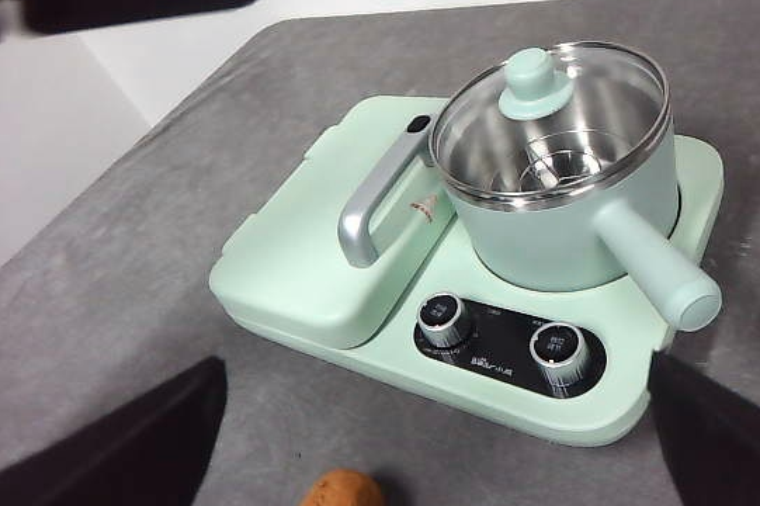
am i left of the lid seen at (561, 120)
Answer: Yes.
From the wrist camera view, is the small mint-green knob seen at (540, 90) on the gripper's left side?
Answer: No.
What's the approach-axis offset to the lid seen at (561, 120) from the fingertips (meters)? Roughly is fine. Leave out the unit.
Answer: 0.31
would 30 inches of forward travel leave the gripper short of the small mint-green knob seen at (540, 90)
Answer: No.
